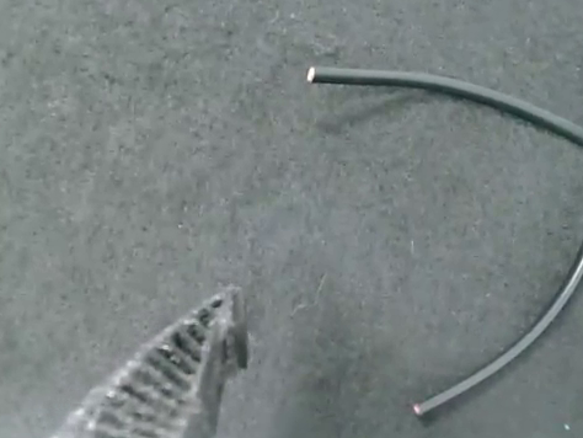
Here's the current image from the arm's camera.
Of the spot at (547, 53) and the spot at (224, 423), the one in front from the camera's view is the spot at (224, 423).
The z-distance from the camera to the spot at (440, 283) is 6.8 inches.
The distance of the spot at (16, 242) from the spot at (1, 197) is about 0.6 inches.
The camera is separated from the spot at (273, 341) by 6.4 inches.
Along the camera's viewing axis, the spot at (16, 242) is 6.4 inches out.
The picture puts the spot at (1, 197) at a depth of 6.6 inches.
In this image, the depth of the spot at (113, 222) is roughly 6.6 inches.
